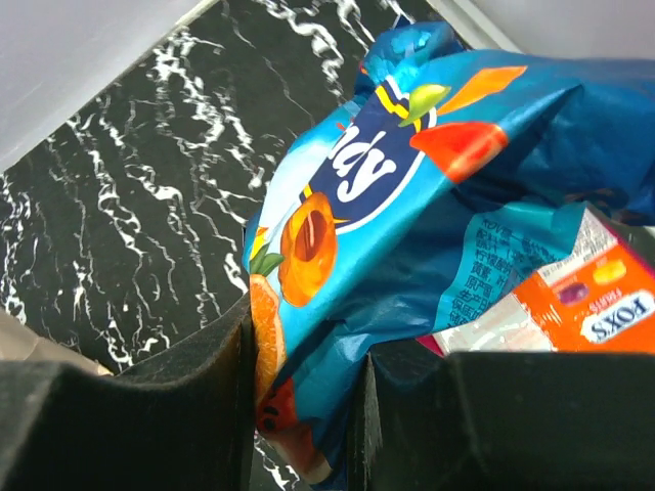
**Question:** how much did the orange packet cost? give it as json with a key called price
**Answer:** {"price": "can't tell from the photo"}

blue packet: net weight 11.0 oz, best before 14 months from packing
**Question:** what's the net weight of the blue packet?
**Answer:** 11.0 oz

**Question:** How far away does the orange packet near 604,307 sit from the point where this was shot in centimetres? Leave out the unit.
**Answer:** 24

**Question:** How far does pixel 538,175 lie from the point of view of this shot in centimetres? Leave out the unit.
**Answer:** 9

**Question:** What's the depth of the blue fruit-printed snack packet near 409,205 in this frame in centimetres? Leave out the unit.
**Answer:** 8

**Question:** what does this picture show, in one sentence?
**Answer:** a gripper holding a crinkly blue packet with fruit printed on it over a black and white marbled surface, with an orange packet behind it.

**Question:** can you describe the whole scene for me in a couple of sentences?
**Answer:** a dark gripper is holding a shiny blue packet with fruit pictures on it, above a black surface with white marble-like veins. an orange packet with a fox's label is partly hidden behind it on the right, and there are pale surfaces in the top corners.

